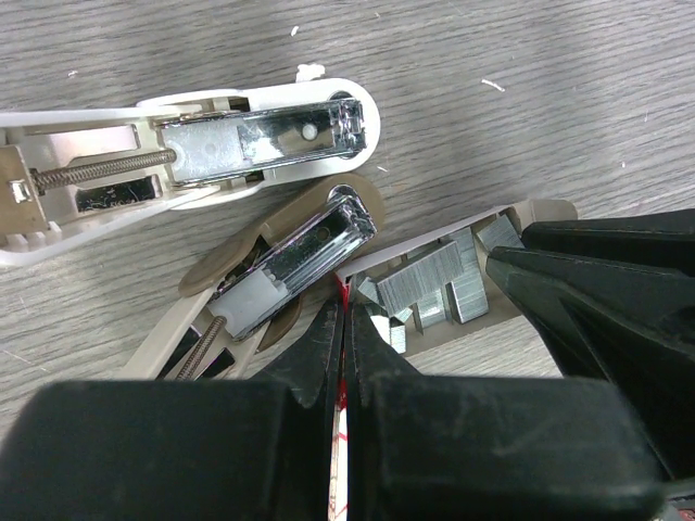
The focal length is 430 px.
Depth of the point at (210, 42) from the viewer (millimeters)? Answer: 119 millimeters
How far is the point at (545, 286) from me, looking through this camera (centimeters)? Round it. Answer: 12 centimeters
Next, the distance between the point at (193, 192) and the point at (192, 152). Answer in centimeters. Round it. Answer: 1 centimeter
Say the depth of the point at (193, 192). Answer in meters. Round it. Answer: 0.11 meters
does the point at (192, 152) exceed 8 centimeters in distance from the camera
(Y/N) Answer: Y
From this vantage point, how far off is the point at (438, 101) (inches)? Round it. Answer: 6 inches
